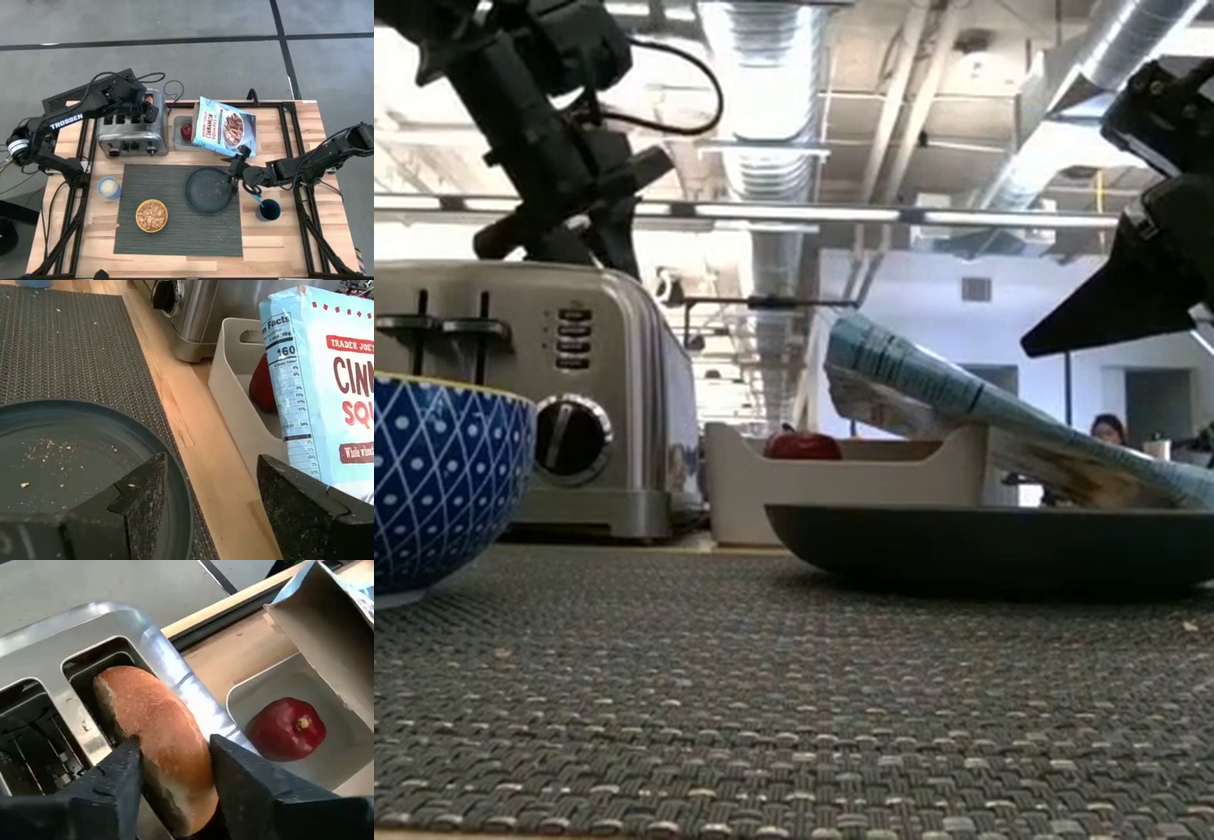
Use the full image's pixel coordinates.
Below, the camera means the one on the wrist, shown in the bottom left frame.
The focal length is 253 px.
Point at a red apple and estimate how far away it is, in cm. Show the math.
Location: (286, 727)
Edges: (267, 706), (307, 756)
Size in pixels = √((307 - 267)² + (756 - 706)²) = 64 px
Real size ≈ 6.2 cm
Distance = focal length · real size / size in pixels = 253 · 6.2 / 64 = 24.5 cm
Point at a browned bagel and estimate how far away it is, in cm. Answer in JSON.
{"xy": [156, 727], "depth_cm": 9.7}
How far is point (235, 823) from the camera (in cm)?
8.1
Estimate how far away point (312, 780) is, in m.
0.31
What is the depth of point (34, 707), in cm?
13.0
